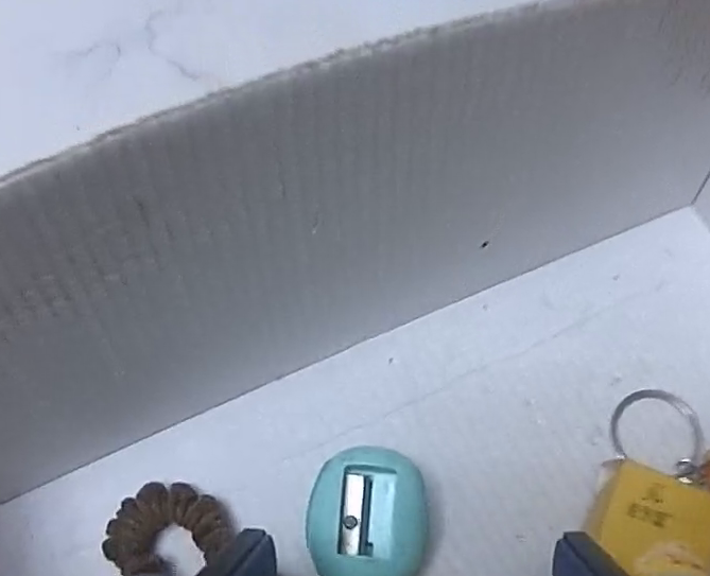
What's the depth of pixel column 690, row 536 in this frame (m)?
0.172 meters
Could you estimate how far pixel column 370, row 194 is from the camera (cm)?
18.2 centimeters
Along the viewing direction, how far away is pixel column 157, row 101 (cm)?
29.0 centimeters
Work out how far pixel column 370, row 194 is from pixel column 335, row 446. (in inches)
2.9 inches
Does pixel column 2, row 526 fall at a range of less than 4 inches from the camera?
nope
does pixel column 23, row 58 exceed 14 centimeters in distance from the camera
yep
